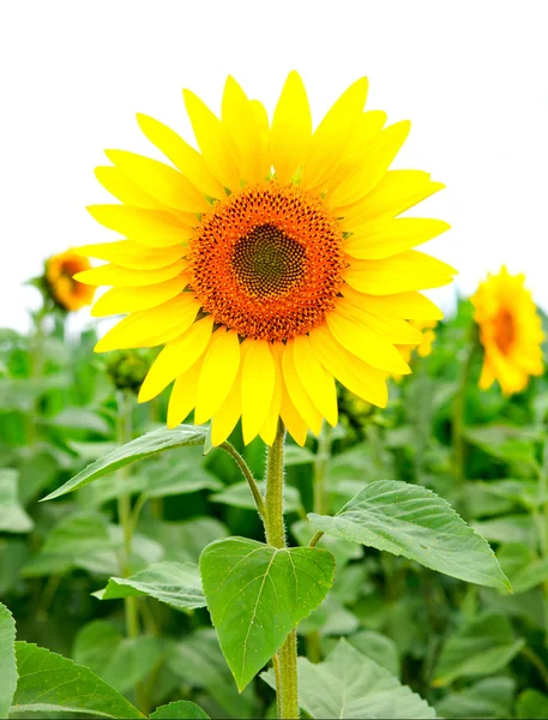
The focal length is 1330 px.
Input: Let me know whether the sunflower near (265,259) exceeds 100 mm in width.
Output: yes
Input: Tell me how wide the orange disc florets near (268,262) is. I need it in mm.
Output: ~90 mm
